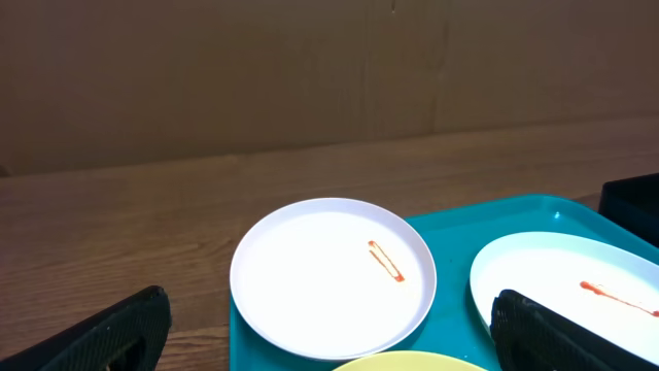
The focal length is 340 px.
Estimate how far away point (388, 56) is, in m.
0.571
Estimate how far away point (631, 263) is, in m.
0.311
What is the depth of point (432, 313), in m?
0.290
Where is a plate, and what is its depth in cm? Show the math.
Location: (333, 278)
Endpoints: (230, 279), (436, 279)
Span in the image = 436 - 230 = 206 px
True span ≈ 18.1 cm
Distance = focal length · true span / span in the image = 340 · 18.1 / 206 = 29.9 cm
